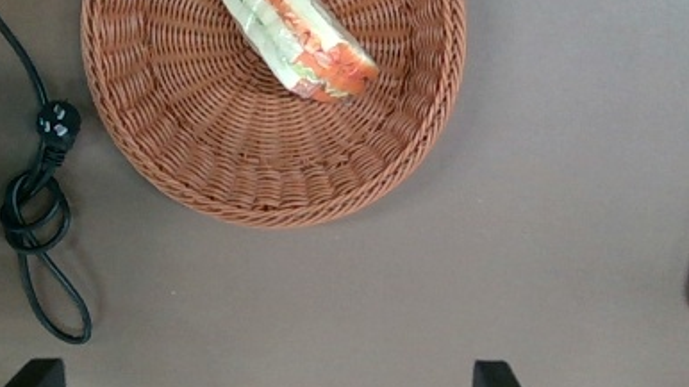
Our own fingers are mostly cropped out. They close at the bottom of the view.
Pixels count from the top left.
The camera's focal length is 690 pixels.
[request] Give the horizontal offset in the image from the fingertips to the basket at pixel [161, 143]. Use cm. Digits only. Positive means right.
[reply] -12
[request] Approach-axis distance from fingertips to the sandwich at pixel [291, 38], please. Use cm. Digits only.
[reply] 31
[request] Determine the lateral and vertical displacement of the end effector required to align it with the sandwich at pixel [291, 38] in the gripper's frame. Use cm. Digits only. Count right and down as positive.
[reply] -1, -8
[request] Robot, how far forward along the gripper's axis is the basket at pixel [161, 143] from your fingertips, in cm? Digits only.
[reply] 41
